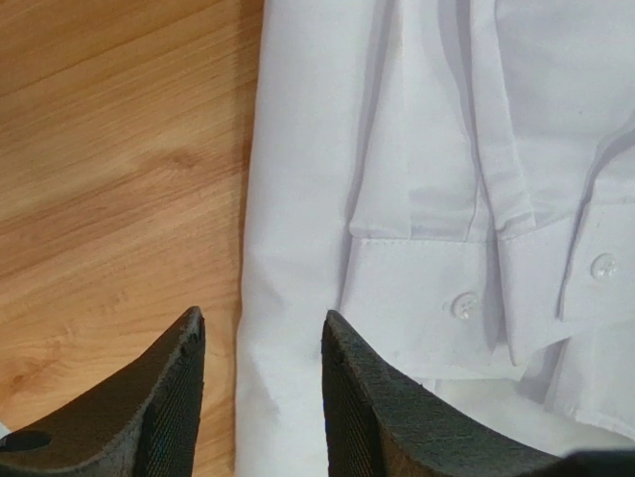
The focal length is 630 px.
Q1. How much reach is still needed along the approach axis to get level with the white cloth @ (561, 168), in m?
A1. 0.106 m

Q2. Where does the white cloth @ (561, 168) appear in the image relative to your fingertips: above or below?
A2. above

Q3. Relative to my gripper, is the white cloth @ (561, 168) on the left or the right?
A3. right

